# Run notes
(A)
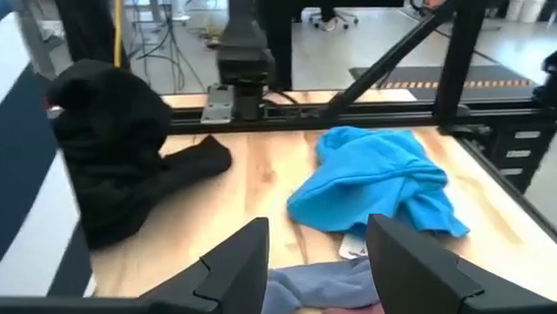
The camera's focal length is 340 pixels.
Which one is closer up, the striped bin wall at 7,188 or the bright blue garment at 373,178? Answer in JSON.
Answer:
{"value": "striped bin wall"}
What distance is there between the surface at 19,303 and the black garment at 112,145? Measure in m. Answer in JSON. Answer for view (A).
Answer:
{"value_m": 0.418}
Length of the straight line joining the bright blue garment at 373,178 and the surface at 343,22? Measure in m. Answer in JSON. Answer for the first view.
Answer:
{"value_m": 4.595}
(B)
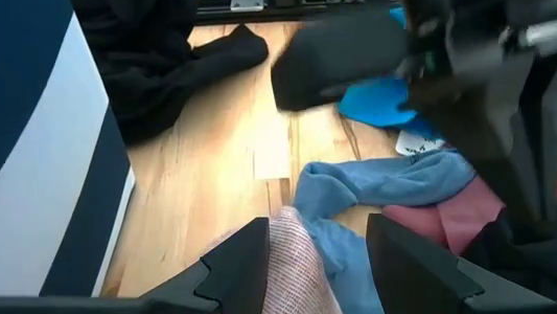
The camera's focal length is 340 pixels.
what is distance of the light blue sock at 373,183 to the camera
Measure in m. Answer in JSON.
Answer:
{"value_m": 0.286}
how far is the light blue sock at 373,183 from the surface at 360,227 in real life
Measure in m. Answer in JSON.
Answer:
{"value_m": 0.039}
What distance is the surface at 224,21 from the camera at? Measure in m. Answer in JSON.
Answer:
{"value_m": 0.540}
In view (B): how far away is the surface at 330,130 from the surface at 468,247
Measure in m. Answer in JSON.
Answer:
{"value_m": 0.197}
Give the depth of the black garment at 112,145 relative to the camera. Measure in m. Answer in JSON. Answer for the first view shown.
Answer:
{"value_m": 0.416}
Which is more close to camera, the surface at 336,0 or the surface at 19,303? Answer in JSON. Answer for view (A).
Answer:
{"value": "surface at 19,303"}
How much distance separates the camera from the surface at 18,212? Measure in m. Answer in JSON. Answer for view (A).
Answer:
{"value_m": 0.197}
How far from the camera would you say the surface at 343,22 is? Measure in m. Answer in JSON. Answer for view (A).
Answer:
{"value_m": 4.541}
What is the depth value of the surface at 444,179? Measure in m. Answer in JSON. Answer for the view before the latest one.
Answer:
{"value_m": 0.397}
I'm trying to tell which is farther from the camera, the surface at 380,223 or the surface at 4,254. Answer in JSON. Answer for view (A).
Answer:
{"value": "surface at 4,254"}
